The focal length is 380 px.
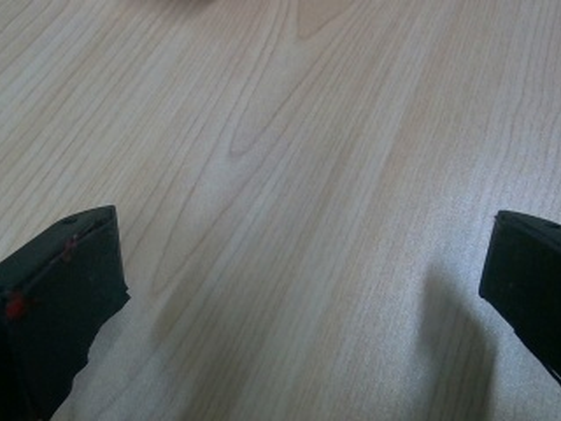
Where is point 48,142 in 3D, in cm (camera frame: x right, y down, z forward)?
(-8.4, -2.5, 13.3)

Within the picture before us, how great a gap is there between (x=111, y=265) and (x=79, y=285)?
12 millimetres

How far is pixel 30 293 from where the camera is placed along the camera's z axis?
59mm

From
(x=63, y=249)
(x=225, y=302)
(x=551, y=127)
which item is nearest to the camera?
(x=63, y=249)

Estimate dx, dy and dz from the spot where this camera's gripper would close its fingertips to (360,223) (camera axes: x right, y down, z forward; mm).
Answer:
(18, -3, 2)

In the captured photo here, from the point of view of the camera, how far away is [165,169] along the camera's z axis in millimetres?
126

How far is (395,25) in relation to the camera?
14.9 centimetres

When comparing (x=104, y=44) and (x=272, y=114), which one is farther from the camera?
(x=104, y=44)

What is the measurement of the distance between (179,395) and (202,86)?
104 millimetres

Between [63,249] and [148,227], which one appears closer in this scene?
[63,249]

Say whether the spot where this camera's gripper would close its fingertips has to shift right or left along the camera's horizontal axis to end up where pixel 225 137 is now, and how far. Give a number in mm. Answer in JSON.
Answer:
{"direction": "left", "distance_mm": 25}

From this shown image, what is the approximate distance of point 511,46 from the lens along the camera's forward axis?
0.465ft

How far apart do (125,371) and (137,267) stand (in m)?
0.029

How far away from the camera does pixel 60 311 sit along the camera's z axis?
0.218 feet

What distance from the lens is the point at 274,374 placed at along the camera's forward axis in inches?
3.85

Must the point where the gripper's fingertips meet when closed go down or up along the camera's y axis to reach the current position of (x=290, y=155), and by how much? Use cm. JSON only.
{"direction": "up", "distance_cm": 2.5}

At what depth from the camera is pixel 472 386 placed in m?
0.095

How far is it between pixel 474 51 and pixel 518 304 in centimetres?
10.1

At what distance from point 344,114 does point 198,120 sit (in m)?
0.051

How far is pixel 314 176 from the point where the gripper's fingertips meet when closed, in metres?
0.020

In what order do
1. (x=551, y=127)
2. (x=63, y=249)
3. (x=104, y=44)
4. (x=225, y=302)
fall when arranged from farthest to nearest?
(x=104, y=44), (x=551, y=127), (x=225, y=302), (x=63, y=249)

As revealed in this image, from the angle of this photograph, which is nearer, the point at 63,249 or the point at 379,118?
the point at 63,249

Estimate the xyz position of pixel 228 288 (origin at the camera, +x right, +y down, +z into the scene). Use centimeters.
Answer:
(-1.5, 2.2, 10.8)

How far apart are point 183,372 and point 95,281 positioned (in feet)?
0.122

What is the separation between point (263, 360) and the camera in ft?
0.326

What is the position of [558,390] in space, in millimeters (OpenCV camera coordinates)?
(68, 44, 95)

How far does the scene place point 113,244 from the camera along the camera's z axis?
0.085 meters
